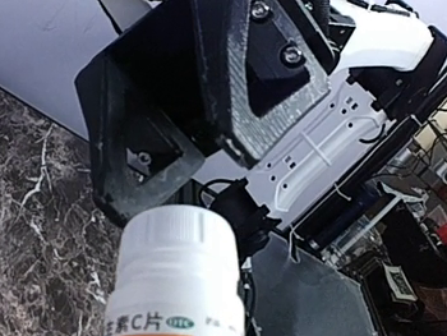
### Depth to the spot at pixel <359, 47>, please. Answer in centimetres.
Its depth is about 34.1 cm.

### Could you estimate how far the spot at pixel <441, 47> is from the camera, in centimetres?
43.2 cm, roughly.

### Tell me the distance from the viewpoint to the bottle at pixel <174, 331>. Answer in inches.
I'd say 3.2 in.

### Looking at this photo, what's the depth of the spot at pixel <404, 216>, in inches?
The camera is 134.3 in from the spot at pixel <404, 216>.

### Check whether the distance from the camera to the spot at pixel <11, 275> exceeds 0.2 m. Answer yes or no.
Yes.

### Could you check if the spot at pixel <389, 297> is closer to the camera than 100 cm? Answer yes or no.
No.

